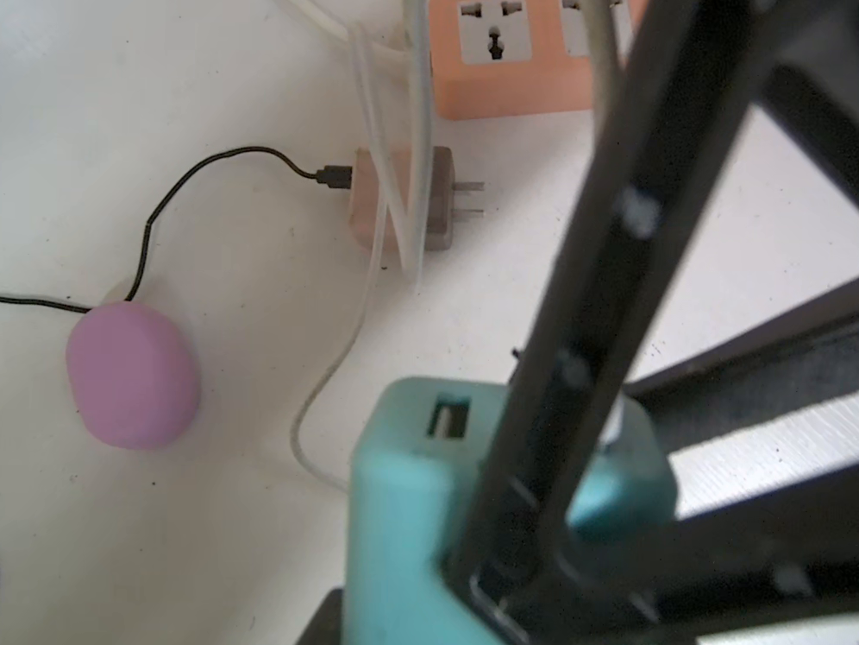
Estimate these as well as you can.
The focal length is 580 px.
- Would the hand remain short of the peach power strip at (523, 52) following a 40 cm forward move along its axis?
- no
- For the hand to aim right at the teal charger at (431, 582), up or down according to its camera? Answer in a sentence.
- In the camera picture, the vertical way to aim at the teal charger at (431, 582) is up.
- How far apart are the fingertips and the purple headset case at (133, 374)? Answer in centimetres. Answer in a sentence.
- The gap between the jaw tips and the purple headset case at (133, 374) is about 20.0 cm.
- Does reaching the peach power strip at (523, 52) mean moving the hand left or right? Answer in a sentence.
- With respect to the fingers, the peach power strip at (523, 52) is located on the right.
